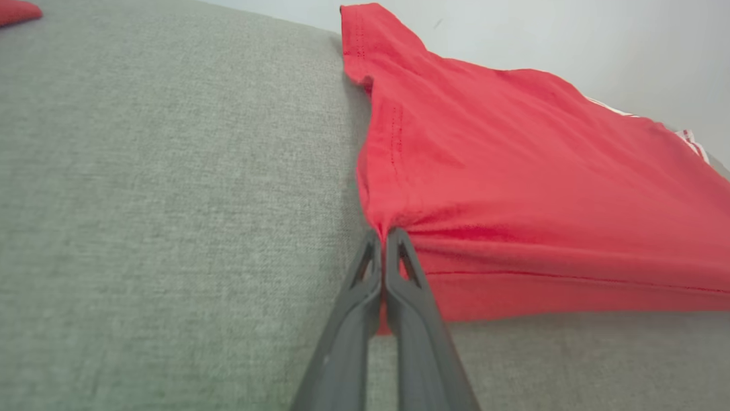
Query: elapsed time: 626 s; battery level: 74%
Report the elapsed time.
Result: 626 s
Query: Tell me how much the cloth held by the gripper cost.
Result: The photo doesn't show a price, so I can't tell what it cost.
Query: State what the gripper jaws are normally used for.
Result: Grasping and holding things
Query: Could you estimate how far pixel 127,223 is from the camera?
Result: 12.4 cm
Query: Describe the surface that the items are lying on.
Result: They are on a surface covered in grayish-green woven fabric.
